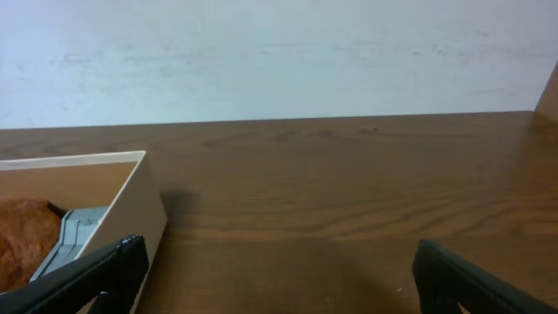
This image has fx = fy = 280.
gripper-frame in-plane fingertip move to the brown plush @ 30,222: Left: 22.2 cm / down: 8.8 cm
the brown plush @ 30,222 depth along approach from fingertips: 13.1 cm
